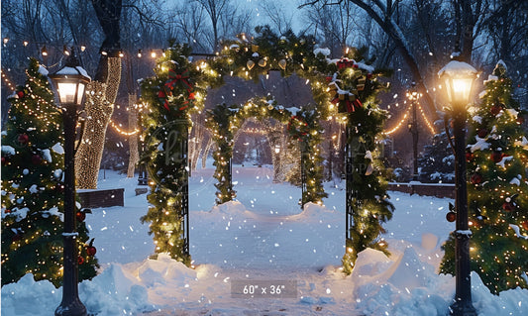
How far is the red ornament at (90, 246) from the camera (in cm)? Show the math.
Edge pixels: (91, 238), (94, 255)
Physical size ~ 27.3 cm
Size in pixels = sqrt((94 - 91)**2 + (255 - 238)**2) = 17 px
Focal length ~ 360 px
Distance from the camera = focal length * physical size / size in pixels = 360 * 27.3 / 17 = 578.1 cm
